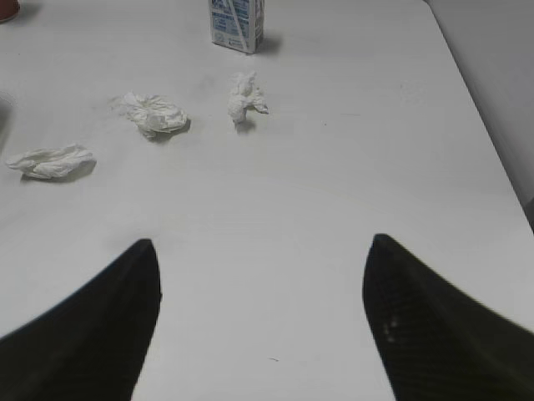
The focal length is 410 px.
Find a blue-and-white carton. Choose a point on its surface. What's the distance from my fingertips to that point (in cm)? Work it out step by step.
Where the fingertips would meet: pixel (264, 271), depth ≈ 12.1 cm
Blue-and-white carton: pixel (237, 21), depth ≈ 51.0 cm
Ahead = object depth − fingertip depth = 51.0 − 12.1 = 38.9 cm
Right of the fingertips ≈ -3.8 cm
Down from the fingertips ≈ -22.9 cm
Straight-line distance = √(ahead² + right² + down²) = √(38.9² + (-3.8)² + (-22.9)²) = 45.3 cm
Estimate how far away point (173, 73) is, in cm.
51.1
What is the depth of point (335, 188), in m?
0.407
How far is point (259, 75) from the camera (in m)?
0.515
